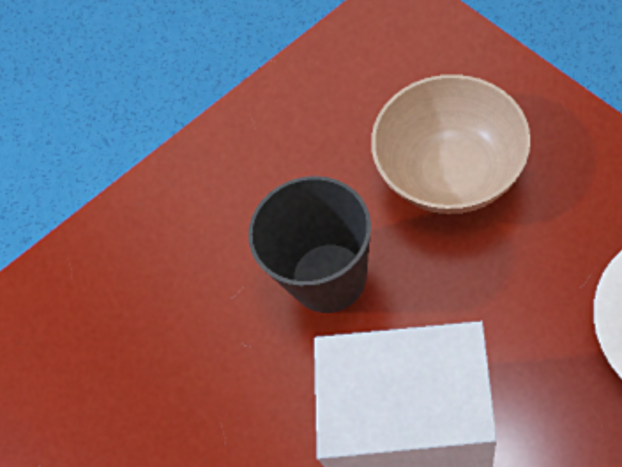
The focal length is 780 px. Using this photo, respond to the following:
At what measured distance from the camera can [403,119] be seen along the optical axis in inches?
26.63

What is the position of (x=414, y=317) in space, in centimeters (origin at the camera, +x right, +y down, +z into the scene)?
(8.2, 6.7, 61.8)

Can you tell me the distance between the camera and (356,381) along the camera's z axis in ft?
1.655

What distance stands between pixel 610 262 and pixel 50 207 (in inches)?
55.22

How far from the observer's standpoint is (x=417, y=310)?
62.0 centimetres

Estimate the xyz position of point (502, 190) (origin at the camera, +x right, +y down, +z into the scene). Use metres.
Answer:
(0.150, -0.035, 0.603)

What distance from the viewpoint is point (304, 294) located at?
58.0 cm

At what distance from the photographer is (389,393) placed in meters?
0.496

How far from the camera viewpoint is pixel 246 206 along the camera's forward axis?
694mm

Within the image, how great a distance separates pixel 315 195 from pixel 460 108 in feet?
0.544

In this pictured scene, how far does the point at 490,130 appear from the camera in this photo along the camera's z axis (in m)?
0.669

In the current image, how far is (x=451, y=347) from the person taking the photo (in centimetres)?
50.3

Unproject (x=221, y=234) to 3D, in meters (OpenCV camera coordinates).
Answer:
(-0.074, 0.001, 0.685)

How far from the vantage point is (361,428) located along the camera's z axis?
48.9 centimetres
